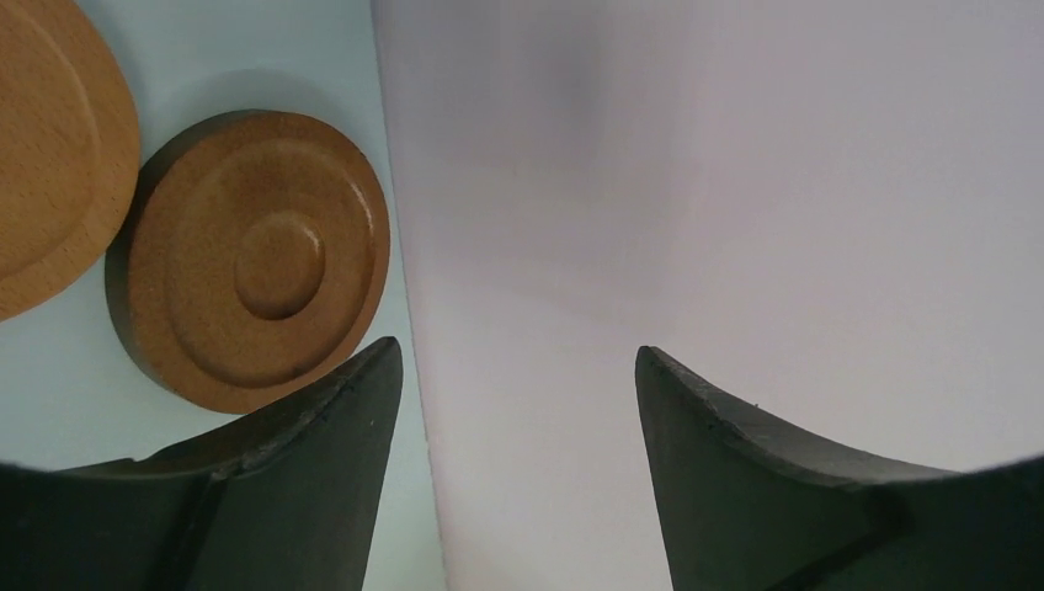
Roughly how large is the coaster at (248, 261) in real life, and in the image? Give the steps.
True size ≈ 10.8 cm
Edge pixels: (196, 403), (306, 116)
Size in pixels = √((306 - 196)² + (403 - 116)²) = 307 px
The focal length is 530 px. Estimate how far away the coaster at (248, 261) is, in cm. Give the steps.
Distance from the camera = focal length × true size / size in pixels = 530 × 10.8 / 307 = 18.6 cm
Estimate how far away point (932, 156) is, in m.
0.15
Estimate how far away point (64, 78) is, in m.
0.13
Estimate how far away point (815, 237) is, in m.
0.18
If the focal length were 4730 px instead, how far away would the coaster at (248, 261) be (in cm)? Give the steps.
Distance from the camera = focal length × true size / size in pixels = 4730 × 10.8 / 307 = 166.4 cm
